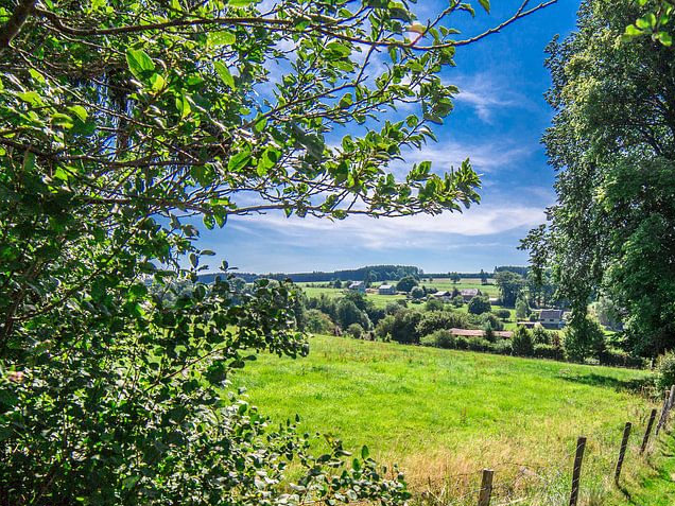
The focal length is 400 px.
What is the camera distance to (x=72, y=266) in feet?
5.35

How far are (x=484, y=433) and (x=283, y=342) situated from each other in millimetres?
9480

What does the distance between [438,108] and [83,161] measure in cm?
155

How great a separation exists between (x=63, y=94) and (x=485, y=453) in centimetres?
867

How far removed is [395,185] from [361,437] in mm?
9039

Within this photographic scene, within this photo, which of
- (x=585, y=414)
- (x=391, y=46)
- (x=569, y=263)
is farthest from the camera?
(x=569, y=263)

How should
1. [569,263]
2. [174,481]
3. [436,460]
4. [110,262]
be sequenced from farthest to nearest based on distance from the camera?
[569,263] → [436,460] → [174,481] → [110,262]

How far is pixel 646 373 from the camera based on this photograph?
20740mm

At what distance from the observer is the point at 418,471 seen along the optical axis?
20.5 feet

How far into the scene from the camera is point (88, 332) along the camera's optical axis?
1817 mm

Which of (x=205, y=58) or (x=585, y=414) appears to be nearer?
(x=205, y=58)

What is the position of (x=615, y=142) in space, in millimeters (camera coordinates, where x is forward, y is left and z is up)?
(16336, -11654, 4628)

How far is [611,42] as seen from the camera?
49.8 feet

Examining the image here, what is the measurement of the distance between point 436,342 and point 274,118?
46272 millimetres

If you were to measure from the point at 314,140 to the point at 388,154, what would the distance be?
0.61m

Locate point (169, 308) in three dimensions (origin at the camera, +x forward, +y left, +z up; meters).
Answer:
(1.94, 0.81, -0.27)

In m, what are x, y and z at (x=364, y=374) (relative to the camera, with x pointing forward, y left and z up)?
(17.13, -1.19, -5.30)

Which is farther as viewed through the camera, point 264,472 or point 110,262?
point 264,472

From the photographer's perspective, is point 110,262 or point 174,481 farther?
point 174,481

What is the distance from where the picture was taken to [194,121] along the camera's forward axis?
1.37 metres

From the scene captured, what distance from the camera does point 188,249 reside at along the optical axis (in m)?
2.12

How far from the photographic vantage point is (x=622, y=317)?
54.7 feet

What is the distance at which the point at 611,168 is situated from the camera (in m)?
14.3
